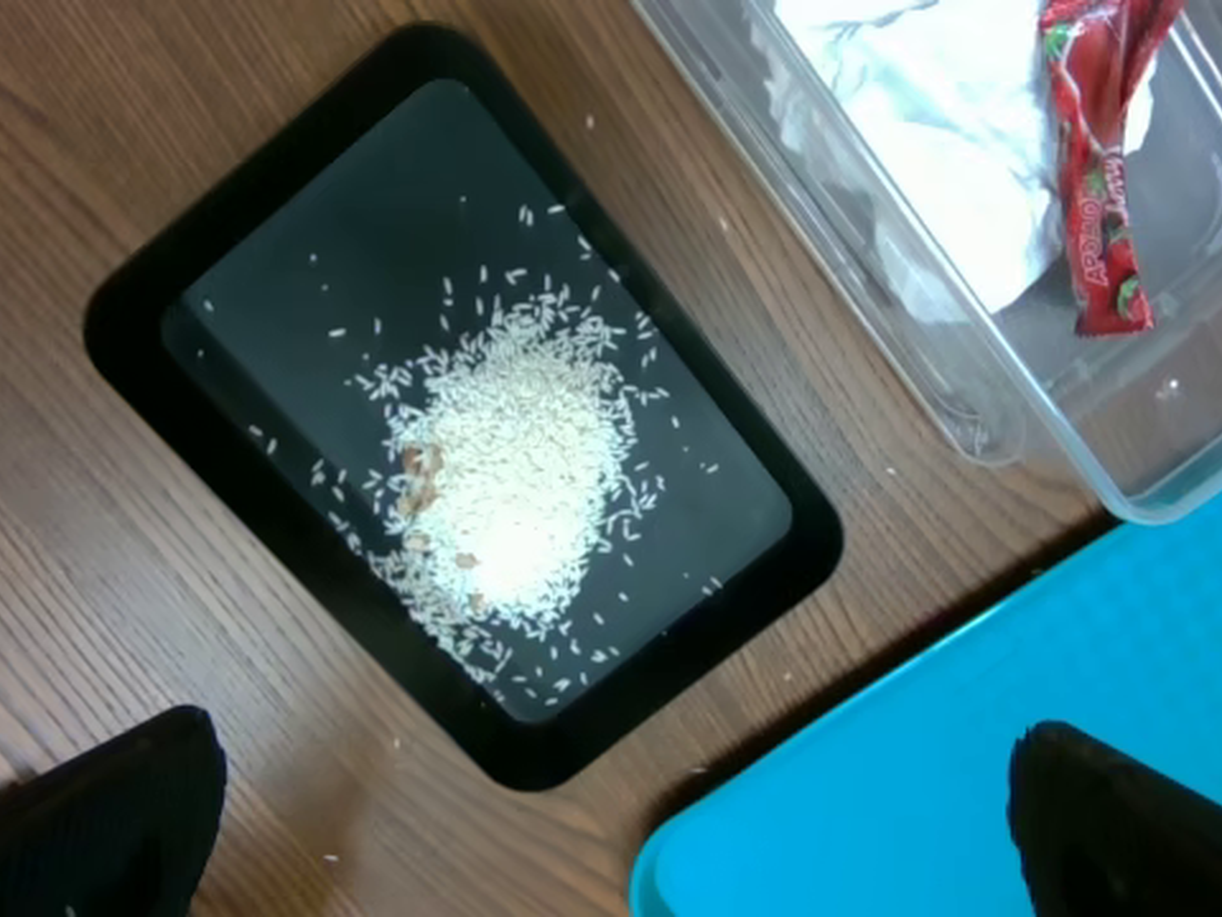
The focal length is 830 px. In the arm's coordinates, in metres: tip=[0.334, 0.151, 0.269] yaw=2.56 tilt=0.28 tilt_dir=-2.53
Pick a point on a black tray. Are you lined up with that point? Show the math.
Black tray: pixel (350, 227)
Where the gripper would land: (554, 419)
Error right in the picture ~ -0.084 m
Error up in the picture ~ 0.081 m
Picture right, in the arm's axes = (cos(yaw), sin(yaw)) = (cos(2.56), sin(2.56)) = (-0.836, 0.549)
Picture up, in the arm's axes = (-sin(yaw), cos(yaw)) = (-0.549, -0.836)
Move = error right * picture right + error up * picture up = -0.084 * (-0.836, 0.549) + 0.081 * (-0.549, -0.836) = (0.026, -0.114) m
Target = tip + move = (0.334, 0.151) + (0.026, -0.114) = (0.360, 0.037) m
Distance to move = sqrt(0.026**2 + (-0.114)**2) = 0.117 m
Lined up (within 0.02 m)? 0.117 >= 0.02, so no
